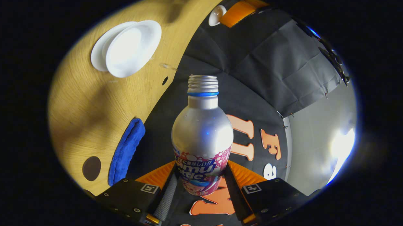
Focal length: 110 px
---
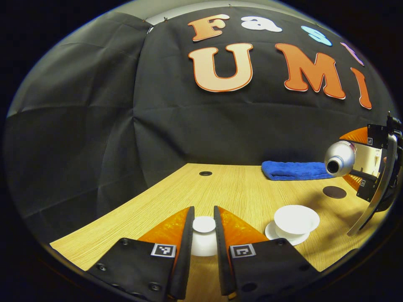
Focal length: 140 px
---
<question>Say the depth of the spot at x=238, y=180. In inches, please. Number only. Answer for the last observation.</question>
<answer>19.0</answer>
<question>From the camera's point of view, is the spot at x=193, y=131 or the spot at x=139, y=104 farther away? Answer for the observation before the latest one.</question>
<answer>spot at x=139, y=104</answer>
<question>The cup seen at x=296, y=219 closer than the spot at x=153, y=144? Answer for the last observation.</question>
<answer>yes</answer>
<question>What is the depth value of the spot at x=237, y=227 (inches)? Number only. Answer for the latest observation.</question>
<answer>3.7</answer>
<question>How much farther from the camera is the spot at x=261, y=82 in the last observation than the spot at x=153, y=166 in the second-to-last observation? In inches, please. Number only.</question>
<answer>4.4</answer>
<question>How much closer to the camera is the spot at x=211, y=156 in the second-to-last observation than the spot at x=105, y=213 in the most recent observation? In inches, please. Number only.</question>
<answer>12.6</answer>
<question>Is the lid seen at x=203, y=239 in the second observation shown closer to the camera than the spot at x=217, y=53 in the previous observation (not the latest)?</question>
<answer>yes</answer>
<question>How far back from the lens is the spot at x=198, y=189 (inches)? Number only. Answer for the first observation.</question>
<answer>4.2</answer>
